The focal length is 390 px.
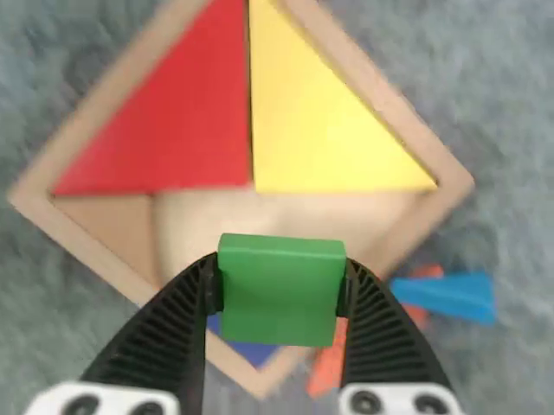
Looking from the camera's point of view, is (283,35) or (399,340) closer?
(399,340)

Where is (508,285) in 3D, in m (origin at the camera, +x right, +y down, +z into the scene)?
(0.096, 0.034, 0.168)

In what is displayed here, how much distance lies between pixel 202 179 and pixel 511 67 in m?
0.12

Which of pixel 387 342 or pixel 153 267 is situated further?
pixel 153 267

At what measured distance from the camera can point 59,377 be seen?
0.16 metres

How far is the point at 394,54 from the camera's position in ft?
0.48

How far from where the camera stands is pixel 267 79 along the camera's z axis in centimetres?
13.4

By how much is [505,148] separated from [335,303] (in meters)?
0.10

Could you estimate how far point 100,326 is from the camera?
0.514 feet

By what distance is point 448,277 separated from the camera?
0.517 ft

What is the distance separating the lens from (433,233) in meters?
0.16

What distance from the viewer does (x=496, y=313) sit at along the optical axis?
0.17 metres

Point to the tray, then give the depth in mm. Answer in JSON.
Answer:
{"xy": [87, 133], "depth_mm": 134}

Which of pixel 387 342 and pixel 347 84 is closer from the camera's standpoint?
pixel 387 342

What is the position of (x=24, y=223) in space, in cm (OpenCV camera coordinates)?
(-9.7, 0.6, 14.6)

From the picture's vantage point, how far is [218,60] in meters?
0.13

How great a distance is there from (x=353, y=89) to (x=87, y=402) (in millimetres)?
118

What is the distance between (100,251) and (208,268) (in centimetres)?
5.3
